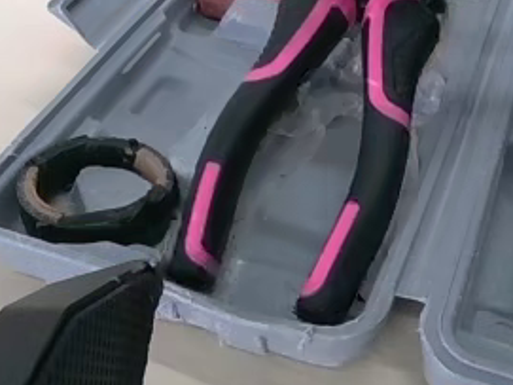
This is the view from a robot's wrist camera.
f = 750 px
Question: Could you tell me whether the black tape roll would fit into a gap 20 mm wide? (Y/N)
Answer: N

Question: how far away is the black tape roll from the camera in this shot
Answer: 204 mm

